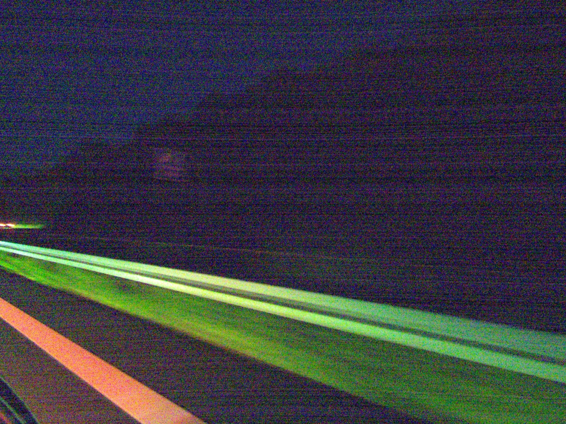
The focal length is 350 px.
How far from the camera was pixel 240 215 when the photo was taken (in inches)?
1542

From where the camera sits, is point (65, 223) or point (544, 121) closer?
point (544, 121)

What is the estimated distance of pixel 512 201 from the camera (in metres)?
22.7

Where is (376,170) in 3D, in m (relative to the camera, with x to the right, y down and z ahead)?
(7.39, -3.21, 27.85)

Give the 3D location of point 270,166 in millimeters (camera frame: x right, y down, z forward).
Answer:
(-1216, -4359, 35087)

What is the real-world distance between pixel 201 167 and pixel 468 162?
29.1 m

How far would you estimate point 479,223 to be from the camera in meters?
23.7

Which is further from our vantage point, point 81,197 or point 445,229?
point 81,197

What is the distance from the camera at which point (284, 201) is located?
34.3 metres

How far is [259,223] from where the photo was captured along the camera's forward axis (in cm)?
3662

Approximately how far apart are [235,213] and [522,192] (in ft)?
87.1

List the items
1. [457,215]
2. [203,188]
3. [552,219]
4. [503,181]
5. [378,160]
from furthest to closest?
[203,188], [378,160], [457,215], [503,181], [552,219]

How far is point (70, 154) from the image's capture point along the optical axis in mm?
76805

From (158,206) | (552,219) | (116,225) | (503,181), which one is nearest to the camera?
(552,219)

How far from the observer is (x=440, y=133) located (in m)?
27.7

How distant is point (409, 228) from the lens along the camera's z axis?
26.4 metres

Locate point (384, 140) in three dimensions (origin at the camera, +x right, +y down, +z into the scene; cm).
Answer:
(838, -582, 2936)

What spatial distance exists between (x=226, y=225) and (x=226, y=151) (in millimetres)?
9399

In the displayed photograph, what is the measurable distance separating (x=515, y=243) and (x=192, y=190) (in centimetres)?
3630

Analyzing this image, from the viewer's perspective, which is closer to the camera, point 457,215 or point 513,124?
point 513,124

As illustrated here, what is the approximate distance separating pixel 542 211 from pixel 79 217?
73.0 m

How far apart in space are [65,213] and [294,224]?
57.2 meters

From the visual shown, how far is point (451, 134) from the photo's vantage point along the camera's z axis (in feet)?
85.2
